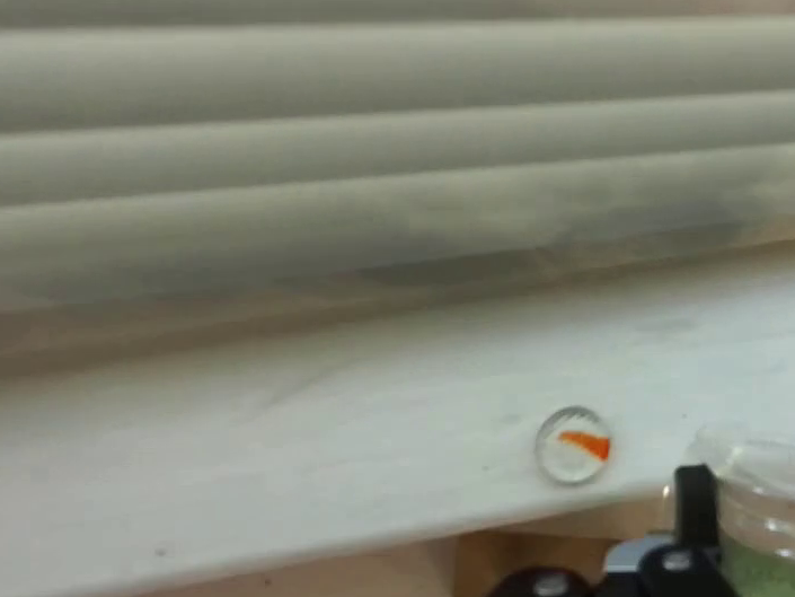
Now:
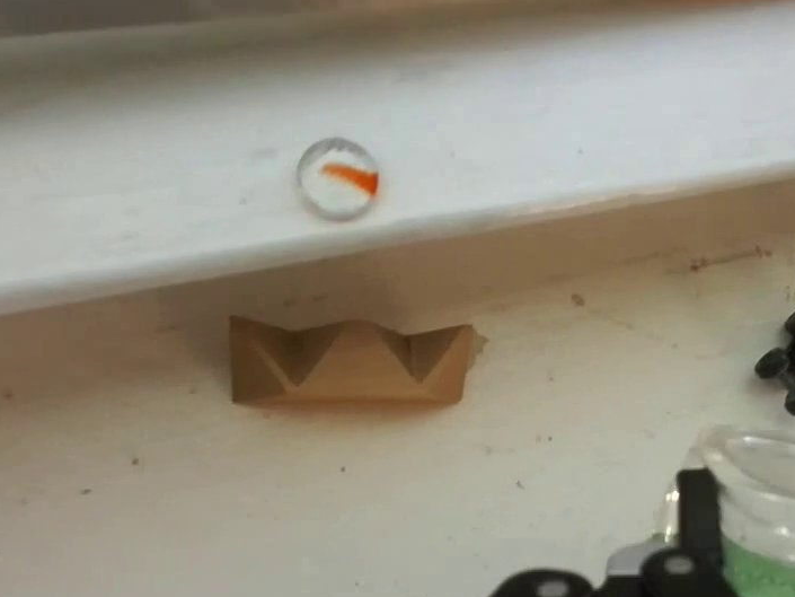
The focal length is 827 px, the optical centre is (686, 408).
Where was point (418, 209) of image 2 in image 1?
[647, 472]
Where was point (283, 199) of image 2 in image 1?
[522, 465]
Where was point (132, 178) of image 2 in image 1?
[391, 449]
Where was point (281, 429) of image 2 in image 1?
out of view
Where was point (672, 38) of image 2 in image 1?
out of view
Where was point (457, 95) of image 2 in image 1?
[695, 352]
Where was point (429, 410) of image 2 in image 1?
out of view
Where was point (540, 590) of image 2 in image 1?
on the gripper
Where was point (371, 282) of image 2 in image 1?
hidden
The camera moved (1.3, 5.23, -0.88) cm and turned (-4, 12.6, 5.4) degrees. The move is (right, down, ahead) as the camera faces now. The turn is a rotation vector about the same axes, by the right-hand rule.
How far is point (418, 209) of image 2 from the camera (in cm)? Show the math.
Match in image 1: (647, 472)
Lens distortion: small
Without the rotation = (647, 472) rotated by (4, -12.6, -5.4) degrees = (464, 427)
Shift in y = 427 − 209 = 218 px
Pixels from centre = 427 − 408 = 19 px
Depth = (focal length × move down − pixels from centre × move ahead) ÷ shift = (827 × 5.23 − 19 × (-0.88)) ÷ 218 = (4325.21 − (-16.72)) ÷ 218 = 4341.93 ÷ 218 = 19.9 cm
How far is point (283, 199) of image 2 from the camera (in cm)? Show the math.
Match in image 1: (522, 465)
Lens distortion: small
Without the rotation = (522, 465) rotated by (4, -12.6, -5.4) degrees = (326, 434)
Shift in y = 434 − 199 = 235 px
Pixels from centre = 434 − 408 = 26 px
Depth = (focal length × move down − pixels from centre × move ahead) ÷ shift = (827 × 5.23 − 26 × (-0.88)) ÷ 235 = (4325.21 − (-22.88)) ÷ 235 = 4348.09 ÷ 235 = 18.5 cm
